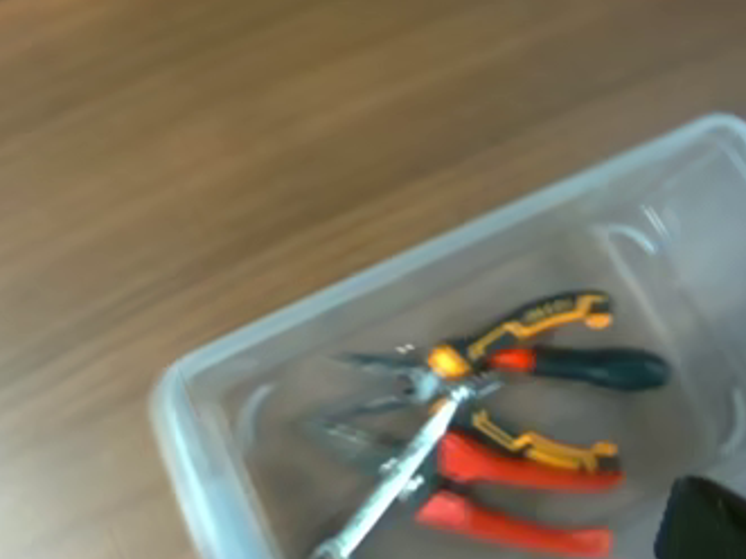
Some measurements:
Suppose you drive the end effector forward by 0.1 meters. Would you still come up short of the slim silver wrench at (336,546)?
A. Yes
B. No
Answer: A
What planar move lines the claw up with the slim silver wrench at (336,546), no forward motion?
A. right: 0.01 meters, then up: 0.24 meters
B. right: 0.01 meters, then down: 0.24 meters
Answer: B
